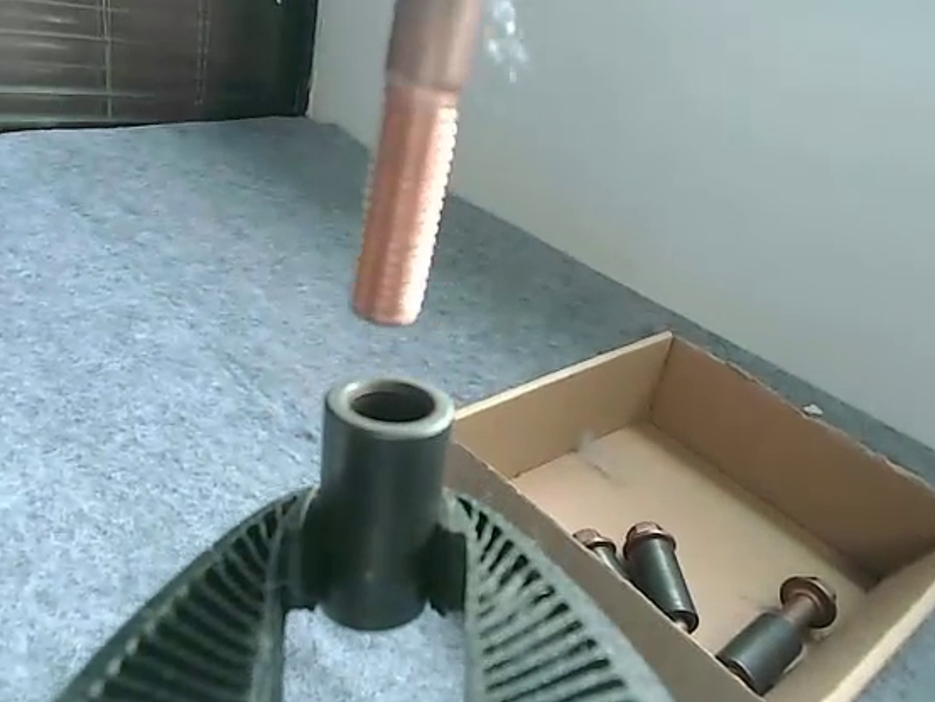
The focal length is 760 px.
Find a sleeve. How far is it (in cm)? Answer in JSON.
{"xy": [385, 500], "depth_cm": 10.3}
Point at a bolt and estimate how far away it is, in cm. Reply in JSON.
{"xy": [407, 144], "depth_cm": 8.1}
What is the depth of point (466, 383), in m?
0.40
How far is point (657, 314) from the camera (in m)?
0.51
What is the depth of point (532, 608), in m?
0.09
